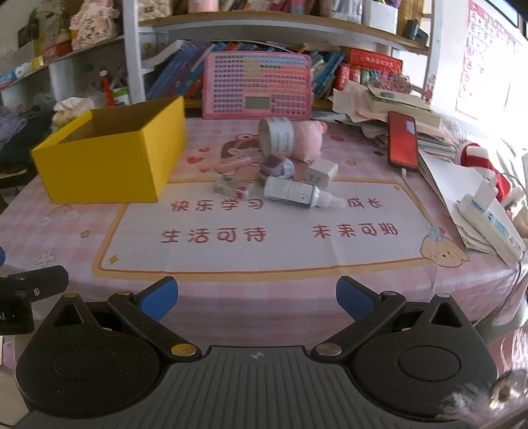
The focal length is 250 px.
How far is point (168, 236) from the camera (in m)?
0.306
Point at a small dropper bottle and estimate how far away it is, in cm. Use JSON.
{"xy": [295, 193], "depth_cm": 34.3}
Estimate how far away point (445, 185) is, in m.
0.401
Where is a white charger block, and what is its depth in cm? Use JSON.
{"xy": [321, 172], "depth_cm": 39.0}
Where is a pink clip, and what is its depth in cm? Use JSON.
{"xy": [231, 163], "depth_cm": 42.8}
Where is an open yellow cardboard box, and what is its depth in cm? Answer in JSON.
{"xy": [109, 165], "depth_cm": 31.1}
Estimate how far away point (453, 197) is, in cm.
37.3
